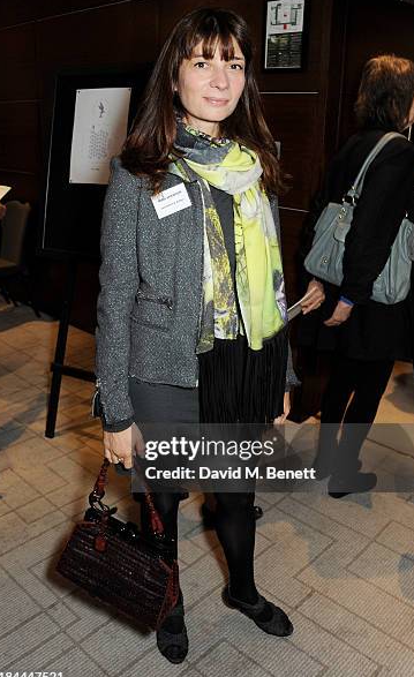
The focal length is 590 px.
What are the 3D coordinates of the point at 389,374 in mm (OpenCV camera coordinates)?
(705, 138, 2293)

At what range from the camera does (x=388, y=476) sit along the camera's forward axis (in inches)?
104

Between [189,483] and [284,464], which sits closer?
[189,483]

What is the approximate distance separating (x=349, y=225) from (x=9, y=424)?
2.00 meters

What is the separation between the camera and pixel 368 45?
9.08 feet

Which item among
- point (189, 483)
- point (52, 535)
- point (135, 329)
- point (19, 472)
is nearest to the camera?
point (135, 329)

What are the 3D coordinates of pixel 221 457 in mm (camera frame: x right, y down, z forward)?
(41, 322, 1607)

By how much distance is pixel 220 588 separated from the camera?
1.98 m

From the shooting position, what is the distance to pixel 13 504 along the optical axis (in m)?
2.40

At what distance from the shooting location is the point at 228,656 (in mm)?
1727

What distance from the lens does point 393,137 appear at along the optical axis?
2014 millimetres

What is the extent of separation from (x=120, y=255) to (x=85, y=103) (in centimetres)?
154

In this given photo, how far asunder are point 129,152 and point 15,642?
1.45 m

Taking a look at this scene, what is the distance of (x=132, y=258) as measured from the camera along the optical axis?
4.34 ft

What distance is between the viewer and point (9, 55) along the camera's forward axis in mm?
4633

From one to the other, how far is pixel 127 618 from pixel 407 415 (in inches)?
78.4

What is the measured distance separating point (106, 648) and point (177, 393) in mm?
847

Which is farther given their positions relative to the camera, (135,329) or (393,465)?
(393,465)

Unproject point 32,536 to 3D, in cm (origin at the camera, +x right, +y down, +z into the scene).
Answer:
(-65, 74, 221)

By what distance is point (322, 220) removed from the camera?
7.21ft

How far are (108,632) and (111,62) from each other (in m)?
3.29

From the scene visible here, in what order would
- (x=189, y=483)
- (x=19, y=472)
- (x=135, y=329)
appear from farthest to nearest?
(x=19, y=472)
(x=189, y=483)
(x=135, y=329)
